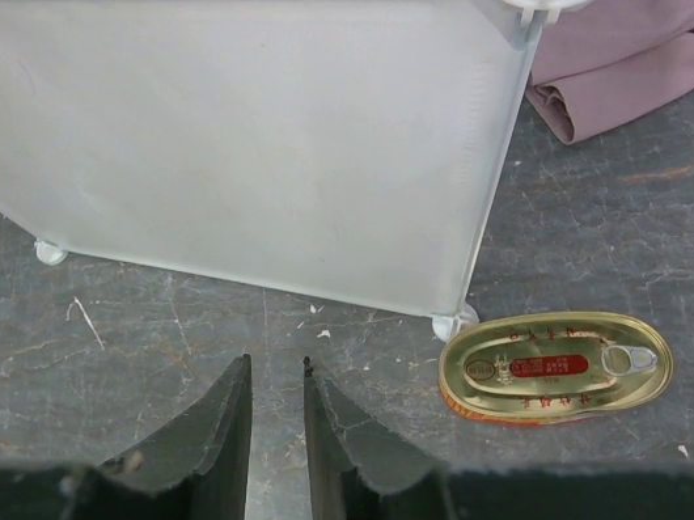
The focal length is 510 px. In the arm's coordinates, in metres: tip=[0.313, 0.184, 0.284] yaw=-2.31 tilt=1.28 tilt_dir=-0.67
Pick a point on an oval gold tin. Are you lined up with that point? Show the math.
Oval gold tin: pixel (551, 367)
Going straight down, the gripper lands at: (362, 466)
Offset right in the image ≈ 0.138 m
Offset up in the image ≈ 0.058 m
Image right, in the arm's axes = (cos(yaw), sin(yaw)) = (cos(-2.31), sin(-2.31)) = (-0.674, -0.739)
Image up, in the arm's axes = (-sin(yaw), cos(yaw)) = (0.739, -0.674)
Move = offset right × image right + offset up × image up = 0.138 × (-0.674, -0.739) + 0.058 × (0.739, -0.674) = (-0.050, -0.141) m
Target = tip + move = (0.313, 0.184) + (-0.050, -0.141) = (0.263, 0.043) m
Distance to move = √((-0.050)² + (-0.141)²) = 0.150 m
Lined up (within 0.02 m)? 0.150 ≥ 0.02, so no
